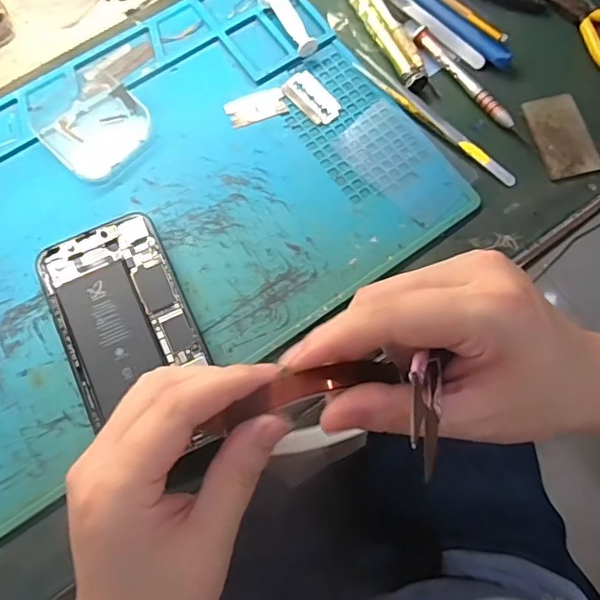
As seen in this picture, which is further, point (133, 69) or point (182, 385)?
point (133, 69)

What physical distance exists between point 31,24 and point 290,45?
0.19 meters

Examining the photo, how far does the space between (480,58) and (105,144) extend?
26.4 centimetres

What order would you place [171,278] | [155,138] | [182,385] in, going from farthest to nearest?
1. [155,138]
2. [171,278]
3. [182,385]

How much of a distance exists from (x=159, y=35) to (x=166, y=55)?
0.02 m

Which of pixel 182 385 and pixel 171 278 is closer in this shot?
pixel 182 385

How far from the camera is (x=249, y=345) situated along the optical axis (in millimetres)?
320

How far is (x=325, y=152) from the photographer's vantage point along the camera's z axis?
0.36 metres

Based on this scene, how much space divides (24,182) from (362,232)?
220mm

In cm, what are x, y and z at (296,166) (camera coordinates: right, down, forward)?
(-0.3, -8.8, 35.2)

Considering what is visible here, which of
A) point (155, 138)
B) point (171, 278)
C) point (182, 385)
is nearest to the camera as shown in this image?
point (182, 385)

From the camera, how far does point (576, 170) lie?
0.35 metres

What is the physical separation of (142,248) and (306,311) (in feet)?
0.36

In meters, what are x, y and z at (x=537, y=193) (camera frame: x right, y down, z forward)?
(0.155, -0.069, 0.349)

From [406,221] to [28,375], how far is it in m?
0.25

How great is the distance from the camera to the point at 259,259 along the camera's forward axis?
0.34m

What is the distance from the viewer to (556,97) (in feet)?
1.20

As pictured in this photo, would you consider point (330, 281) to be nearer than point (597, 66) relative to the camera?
Yes

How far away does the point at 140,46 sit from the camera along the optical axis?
377 mm

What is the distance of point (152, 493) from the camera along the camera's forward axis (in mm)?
199

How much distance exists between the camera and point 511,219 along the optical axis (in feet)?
1.13

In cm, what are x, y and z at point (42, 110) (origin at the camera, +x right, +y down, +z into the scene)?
(-17.2, -12.7, 35.8)

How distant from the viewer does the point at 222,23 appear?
381mm
